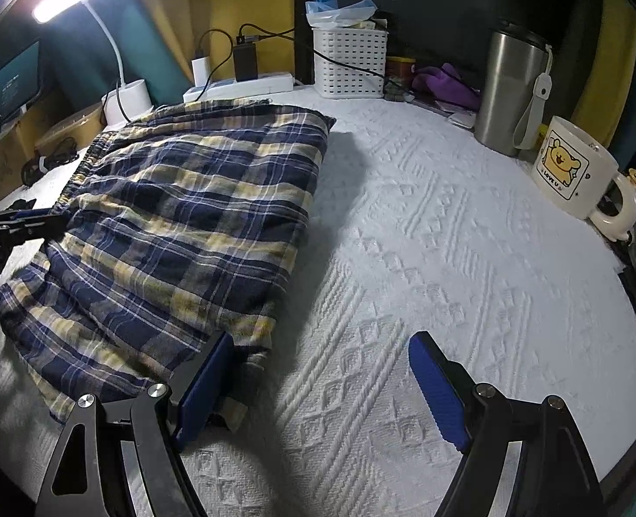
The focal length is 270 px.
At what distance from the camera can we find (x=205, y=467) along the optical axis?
0.09 m

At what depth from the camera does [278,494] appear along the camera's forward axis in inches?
3.20

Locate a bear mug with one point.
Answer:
(582, 171)

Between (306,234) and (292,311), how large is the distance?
2.19 inches

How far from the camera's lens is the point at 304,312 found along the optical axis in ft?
0.46

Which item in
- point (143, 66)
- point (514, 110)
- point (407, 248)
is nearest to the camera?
point (407, 248)

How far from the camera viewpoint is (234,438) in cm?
9.7

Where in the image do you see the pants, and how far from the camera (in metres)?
[171,227], 0.150 metres

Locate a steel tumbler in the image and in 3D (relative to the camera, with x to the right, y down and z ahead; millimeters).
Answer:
(512,88), at (212, -190, 192)

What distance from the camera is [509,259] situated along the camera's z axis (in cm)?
15.7

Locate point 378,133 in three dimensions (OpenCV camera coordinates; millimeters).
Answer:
(66, -138, 271)

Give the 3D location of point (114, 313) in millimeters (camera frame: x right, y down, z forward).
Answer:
(-110, 29, 112)

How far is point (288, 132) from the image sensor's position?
20.2 centimetres

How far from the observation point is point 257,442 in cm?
9.6

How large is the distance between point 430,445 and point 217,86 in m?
0.52

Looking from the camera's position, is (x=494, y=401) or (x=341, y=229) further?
(x=341, y=229)

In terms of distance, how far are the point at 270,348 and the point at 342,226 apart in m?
0.09

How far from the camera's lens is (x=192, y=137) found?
0.626ft

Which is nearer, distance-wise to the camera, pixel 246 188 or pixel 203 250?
pixel 203 250

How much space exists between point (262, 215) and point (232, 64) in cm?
40.2
